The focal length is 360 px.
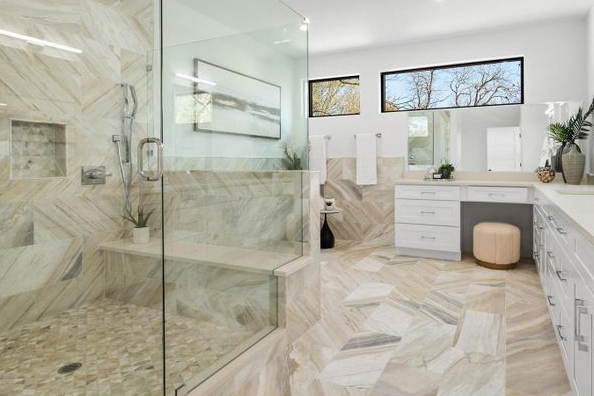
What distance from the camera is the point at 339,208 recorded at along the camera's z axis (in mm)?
4860

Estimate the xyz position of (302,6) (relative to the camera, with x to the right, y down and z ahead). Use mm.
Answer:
(70, -1899, 3457)

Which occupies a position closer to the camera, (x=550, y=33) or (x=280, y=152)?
(x=280, y=152)

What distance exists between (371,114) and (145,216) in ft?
10.8

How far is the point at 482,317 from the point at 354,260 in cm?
168

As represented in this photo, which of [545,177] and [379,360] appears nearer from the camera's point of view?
[379,360]

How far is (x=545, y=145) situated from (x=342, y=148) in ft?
8.02

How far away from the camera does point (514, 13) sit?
3257mm

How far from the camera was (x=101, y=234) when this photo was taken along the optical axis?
265 cm

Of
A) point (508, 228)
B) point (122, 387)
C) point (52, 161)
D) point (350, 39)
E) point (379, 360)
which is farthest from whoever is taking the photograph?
point (350, 39)

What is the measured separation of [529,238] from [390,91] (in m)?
2.43

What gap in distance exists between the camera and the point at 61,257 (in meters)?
2.51

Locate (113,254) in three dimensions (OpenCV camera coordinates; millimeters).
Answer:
(-1098, 326, 2484)

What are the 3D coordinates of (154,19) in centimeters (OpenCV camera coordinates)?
(-66, -85, 176)

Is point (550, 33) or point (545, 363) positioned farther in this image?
point (550, 33)

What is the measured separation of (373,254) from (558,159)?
221cm

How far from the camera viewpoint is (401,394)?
1698 mm

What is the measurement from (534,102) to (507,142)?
20.7 inches

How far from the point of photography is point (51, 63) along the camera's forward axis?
7.58 feet

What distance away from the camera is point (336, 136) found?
16.2 ft

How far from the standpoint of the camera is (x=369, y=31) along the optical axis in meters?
3.99

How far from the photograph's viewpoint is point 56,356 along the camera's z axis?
1988 mm

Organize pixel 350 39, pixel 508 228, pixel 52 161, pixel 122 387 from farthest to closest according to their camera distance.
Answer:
1. pixel 350 39
2. pixel 508 228
3. pixel 52 161
4. pixel 122 387
